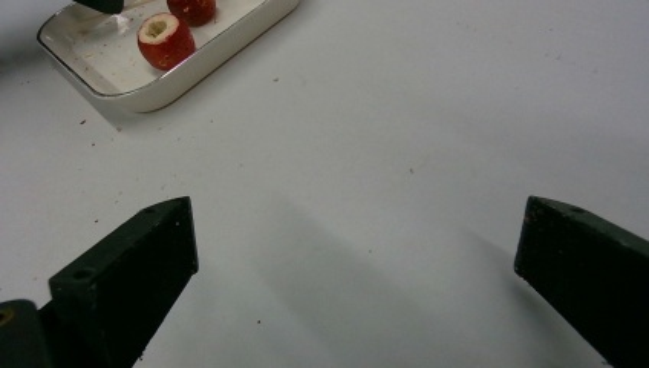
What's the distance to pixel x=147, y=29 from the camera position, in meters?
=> That's 0.188 meters.
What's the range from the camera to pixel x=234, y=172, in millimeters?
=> I'd say 148 millimeters.
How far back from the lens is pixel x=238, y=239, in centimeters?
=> It's 12.8 centimeters away.
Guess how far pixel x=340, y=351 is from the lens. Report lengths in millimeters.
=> That's 100 millimeters.
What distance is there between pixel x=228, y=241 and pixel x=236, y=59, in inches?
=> 4.7 inches or so.
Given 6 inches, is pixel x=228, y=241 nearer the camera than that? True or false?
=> True
